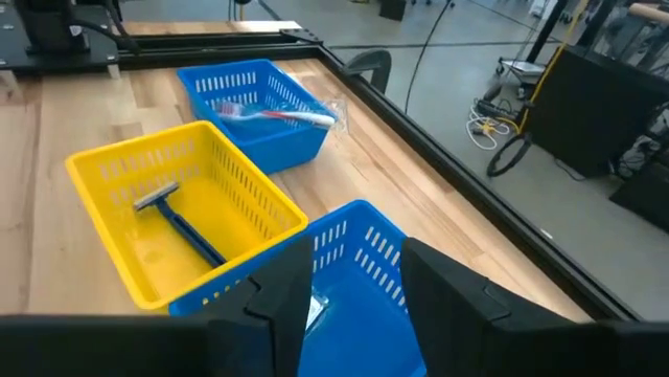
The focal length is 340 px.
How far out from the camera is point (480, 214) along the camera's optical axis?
36.1 cm

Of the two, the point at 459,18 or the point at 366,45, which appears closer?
the point at 366,45

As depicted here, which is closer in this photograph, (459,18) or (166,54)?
(166,54)

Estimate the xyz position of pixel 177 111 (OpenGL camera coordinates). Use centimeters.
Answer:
(-18.6, 9.4, -40.7)

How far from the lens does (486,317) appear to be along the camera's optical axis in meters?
0.06

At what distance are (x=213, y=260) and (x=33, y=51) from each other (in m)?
0.37

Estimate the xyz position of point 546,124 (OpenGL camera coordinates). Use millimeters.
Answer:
(1291, 395, -2025)

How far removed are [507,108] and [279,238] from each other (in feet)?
8.79

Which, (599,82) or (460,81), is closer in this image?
(599,82)

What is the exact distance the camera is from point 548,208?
68.46 inches

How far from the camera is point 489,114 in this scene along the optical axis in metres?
2.39

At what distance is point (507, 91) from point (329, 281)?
2.94 metres

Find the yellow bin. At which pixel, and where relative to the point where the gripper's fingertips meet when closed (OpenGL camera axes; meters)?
(178,211), offset (-0.143, 0.000, -0.184)

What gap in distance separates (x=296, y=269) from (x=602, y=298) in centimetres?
32.5

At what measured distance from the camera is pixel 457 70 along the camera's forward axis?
9.807 feet

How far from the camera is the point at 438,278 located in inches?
3.04

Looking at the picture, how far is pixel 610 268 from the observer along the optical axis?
1499 millimetres

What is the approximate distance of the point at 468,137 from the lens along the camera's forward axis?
2.18m
